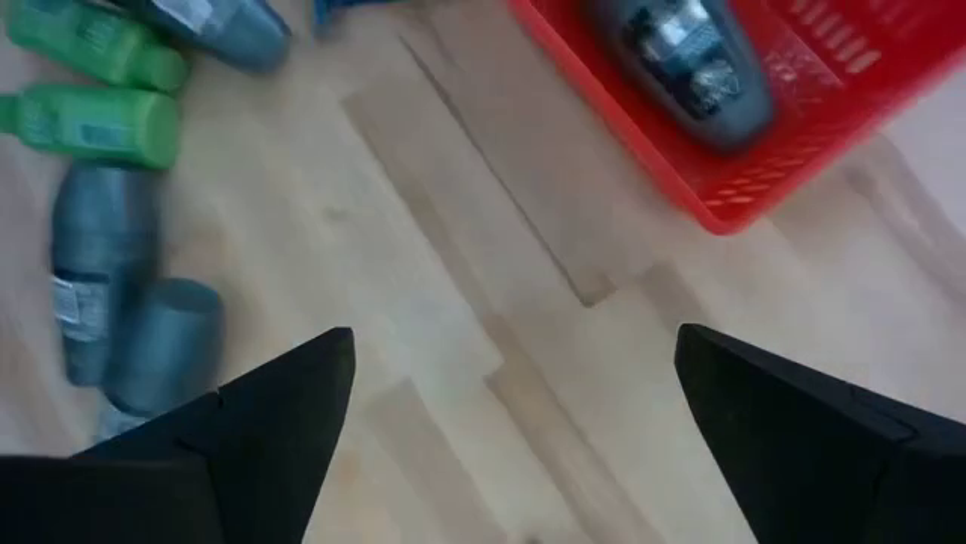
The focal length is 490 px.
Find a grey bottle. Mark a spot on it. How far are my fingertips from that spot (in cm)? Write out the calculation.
Where the fingertips would meet: at (528, 354), depth ≈ 10.9 cm
Grey bottle: at (687, 61), depth ≈ 18.6 cm
Forward = object depth - fingertip depth = 18.6 - 10.9 = 7.7 cm
Right of the fingertips ≈ 6.9 cm
Down from the fingertips ≈ -9.8 cm
Total distance = √(forward² + right² + down²) = √(7.7² + 6.9² + (-9.8)²) = 14.2 cm
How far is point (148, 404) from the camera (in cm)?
22.0
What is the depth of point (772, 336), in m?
0.21
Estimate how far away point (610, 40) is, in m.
0.20
